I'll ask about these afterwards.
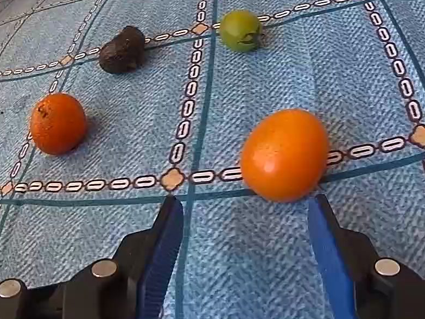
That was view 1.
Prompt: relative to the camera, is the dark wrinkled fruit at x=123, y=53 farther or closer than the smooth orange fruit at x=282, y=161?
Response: farther

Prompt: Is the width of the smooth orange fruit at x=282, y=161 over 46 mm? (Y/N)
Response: N

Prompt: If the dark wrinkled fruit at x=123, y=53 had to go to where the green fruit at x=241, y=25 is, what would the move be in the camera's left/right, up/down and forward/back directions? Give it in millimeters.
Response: right 80; up 14; back 9

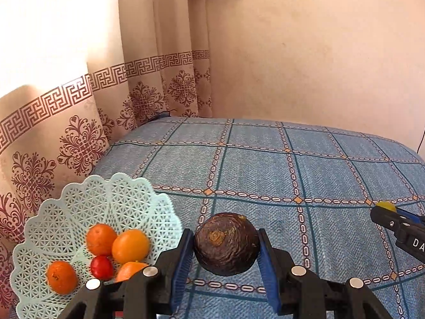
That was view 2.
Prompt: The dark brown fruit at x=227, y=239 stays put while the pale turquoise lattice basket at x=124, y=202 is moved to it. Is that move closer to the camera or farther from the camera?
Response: closer

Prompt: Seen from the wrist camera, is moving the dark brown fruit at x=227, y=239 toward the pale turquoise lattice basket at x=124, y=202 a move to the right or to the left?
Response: left

